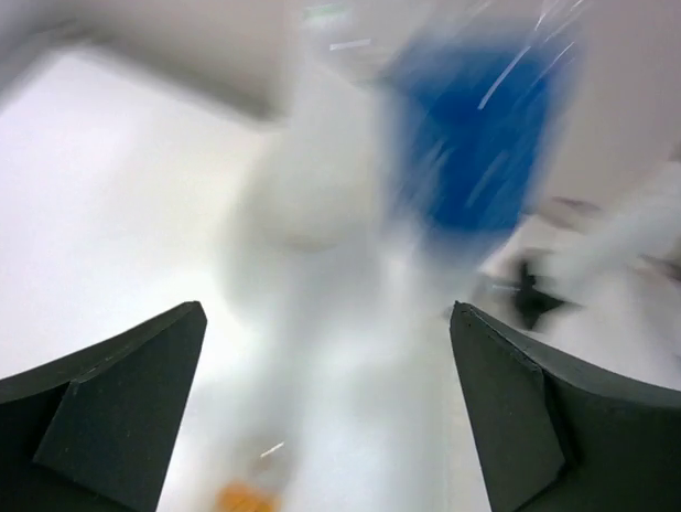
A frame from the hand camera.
How far back from the lens is pixel 239,283?

54.2 centimetres.

Depth estimate for pixel 356,409, please.

51.7 centimetres.

For this photo, is pixel 97,193 or pixel 665,213 closer to the camera?

Pixel 665,213.

For pixel 87,66 and pixel 105,432, how much farther from the camera is the first?

52.8 centimetres.

Tell me how far it is between pixel 356,409 and pixel 665,213.

39.5 centimetres.

